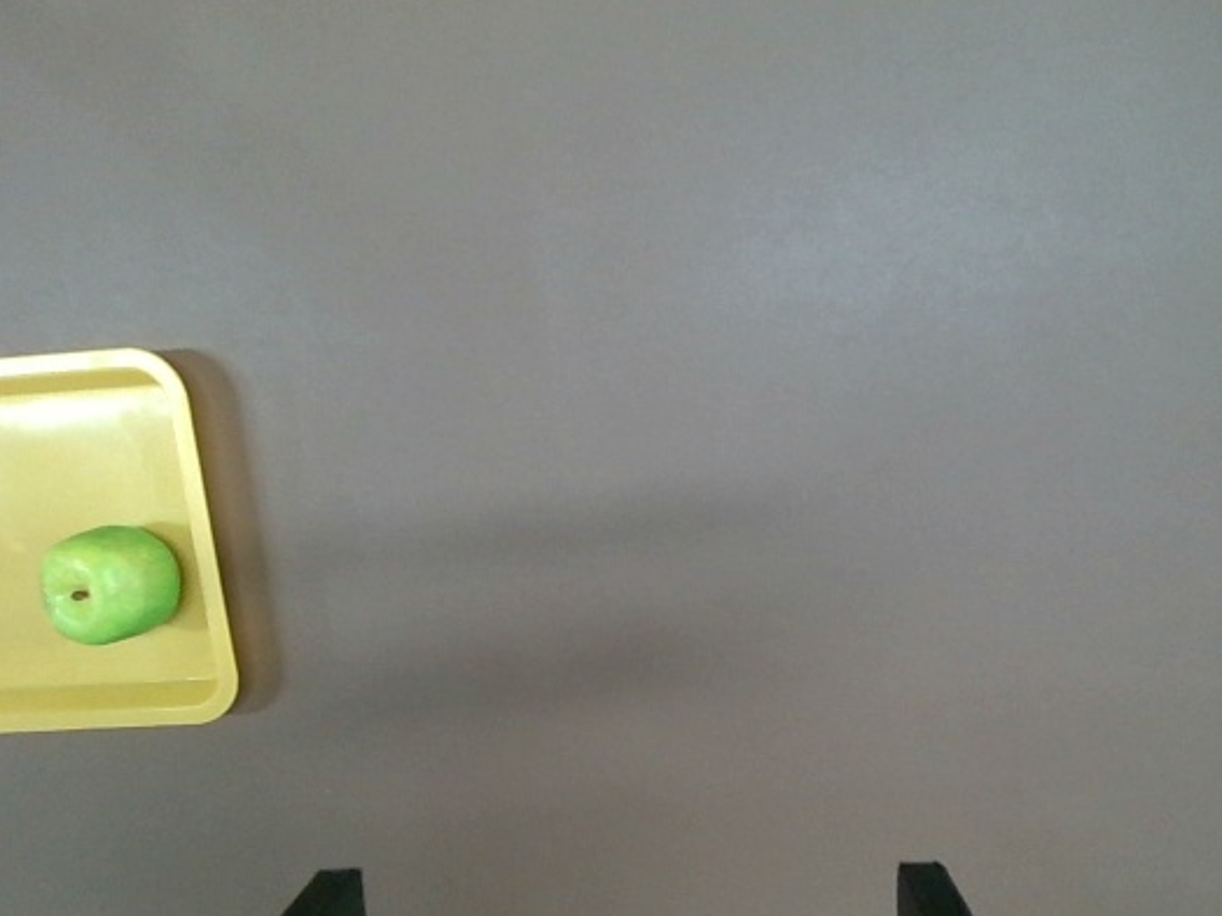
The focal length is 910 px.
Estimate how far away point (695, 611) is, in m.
0.624
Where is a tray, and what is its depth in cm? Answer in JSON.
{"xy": [43, 445], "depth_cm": 63.0}
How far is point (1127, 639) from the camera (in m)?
0.606
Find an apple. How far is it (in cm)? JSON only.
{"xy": [110, 583], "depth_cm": 58.0}
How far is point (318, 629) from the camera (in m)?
0.647
